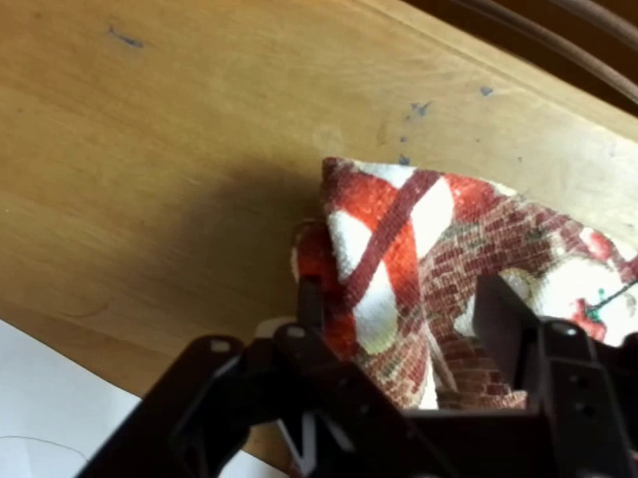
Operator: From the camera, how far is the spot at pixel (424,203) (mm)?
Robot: 180 mm from the camera.
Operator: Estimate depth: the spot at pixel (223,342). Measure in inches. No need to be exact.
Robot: Depth: 5 in.
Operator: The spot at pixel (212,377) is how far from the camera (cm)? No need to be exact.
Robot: It's roughly 10 cm from the lens.
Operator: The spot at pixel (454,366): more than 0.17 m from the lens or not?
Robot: yes
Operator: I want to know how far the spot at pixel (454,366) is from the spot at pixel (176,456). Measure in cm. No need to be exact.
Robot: Best guess: 17 cm.
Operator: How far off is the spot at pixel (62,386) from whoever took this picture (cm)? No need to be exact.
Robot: It's roughly 23 cm from the lens.
